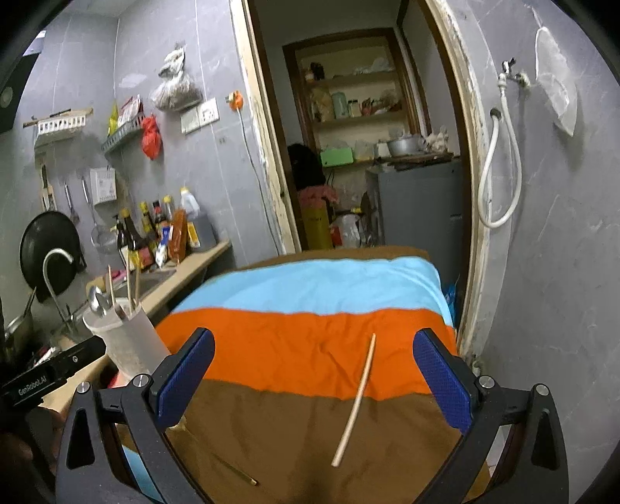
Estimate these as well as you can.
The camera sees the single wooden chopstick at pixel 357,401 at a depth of 0.217 m.
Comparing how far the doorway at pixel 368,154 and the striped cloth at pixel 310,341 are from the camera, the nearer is the striped cloth.
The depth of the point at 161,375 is 0.067 m.
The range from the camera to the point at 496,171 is 0.577 m.
